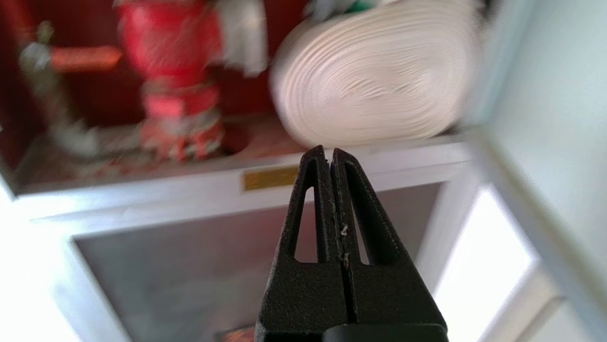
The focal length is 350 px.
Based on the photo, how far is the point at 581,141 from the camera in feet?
1.167

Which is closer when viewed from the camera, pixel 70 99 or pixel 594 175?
pixel 594 175

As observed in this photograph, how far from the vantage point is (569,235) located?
374 millimetres

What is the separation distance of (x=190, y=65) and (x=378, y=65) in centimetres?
23.8

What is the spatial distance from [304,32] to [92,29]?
0.282m

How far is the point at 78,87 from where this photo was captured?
1.512ft

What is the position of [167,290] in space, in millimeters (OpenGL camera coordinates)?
(-223, -196, -575)

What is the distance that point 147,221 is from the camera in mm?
479

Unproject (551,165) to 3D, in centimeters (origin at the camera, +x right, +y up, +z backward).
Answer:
(27.6, 0.6, -39.2)

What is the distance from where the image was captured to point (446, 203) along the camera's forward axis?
61.1 centimetres

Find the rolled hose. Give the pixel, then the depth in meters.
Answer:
(378, 75), 0.474 meters

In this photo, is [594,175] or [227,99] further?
[227,99]

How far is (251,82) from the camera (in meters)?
0.571

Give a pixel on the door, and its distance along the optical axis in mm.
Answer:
(574, 80), 355 mm

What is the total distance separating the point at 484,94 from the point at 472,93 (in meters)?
0.018

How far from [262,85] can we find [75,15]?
270mm

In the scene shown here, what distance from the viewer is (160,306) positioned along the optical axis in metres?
0.598

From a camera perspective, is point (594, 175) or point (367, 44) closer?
point (594, 175)

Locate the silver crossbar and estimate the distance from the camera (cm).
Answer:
(195, 189), 46.4 cm

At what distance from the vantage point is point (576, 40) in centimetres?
34.8
